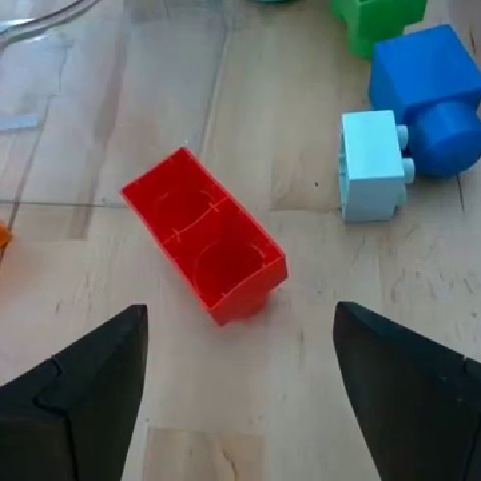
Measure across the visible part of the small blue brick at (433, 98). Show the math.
True span: about 6.1 cm
Edge pixels: (393, 39), (476, 160)
Span in pixels = sqrt((476 - 393)^2 + (160 - 39)^2) = 147 px
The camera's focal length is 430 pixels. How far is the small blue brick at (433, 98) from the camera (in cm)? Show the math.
Distance from the camera = focal length * true span / span in pixels = 430 * 6.1 / 147 = 17.8 cm
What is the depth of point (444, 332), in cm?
15.4
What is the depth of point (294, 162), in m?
0.20
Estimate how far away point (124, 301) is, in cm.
18.7
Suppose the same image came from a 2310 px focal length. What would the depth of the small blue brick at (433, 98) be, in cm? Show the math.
Distance from the camera = focal length * true span / span in pixels = 2310 * 6.1 / 147 = 95.9 cm
